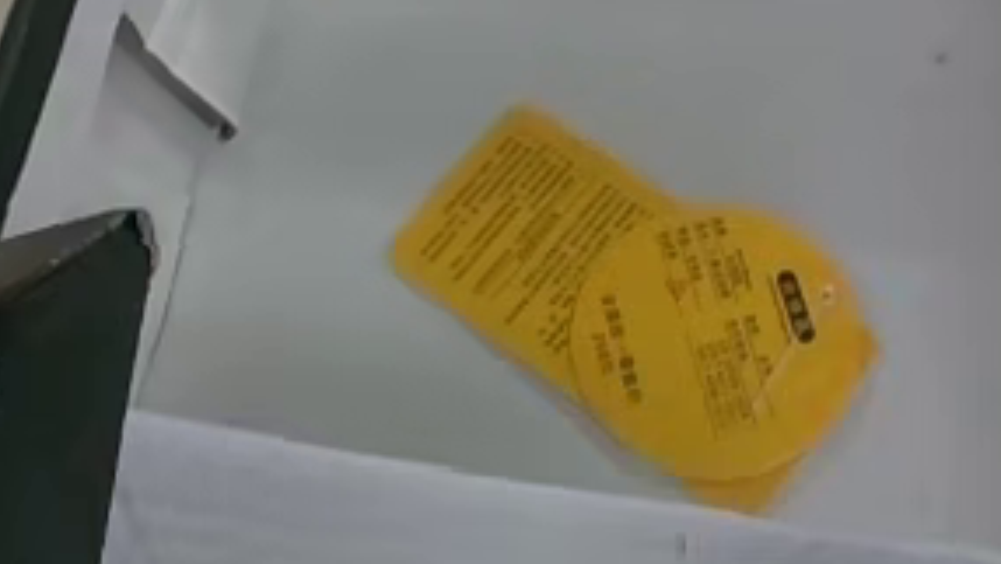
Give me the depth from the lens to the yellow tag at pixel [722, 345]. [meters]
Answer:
0.211
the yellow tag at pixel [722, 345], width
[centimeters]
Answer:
4.3
